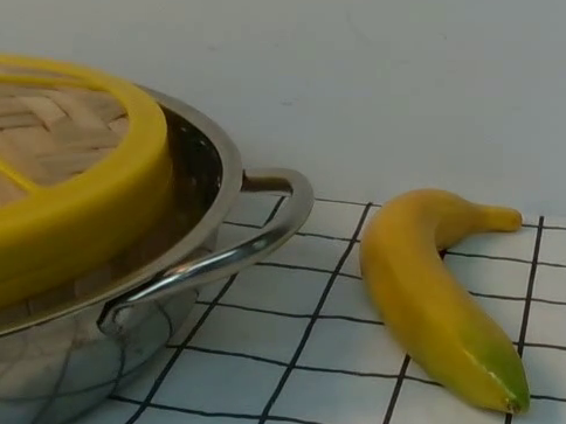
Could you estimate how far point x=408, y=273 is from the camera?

459 millimeters.

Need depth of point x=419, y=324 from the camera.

434 millimeters.

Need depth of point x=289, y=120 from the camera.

597 millimeters.

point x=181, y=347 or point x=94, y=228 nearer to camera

Point x=94, y=228.

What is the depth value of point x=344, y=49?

572 millimeters.

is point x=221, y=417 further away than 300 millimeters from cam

Yep.

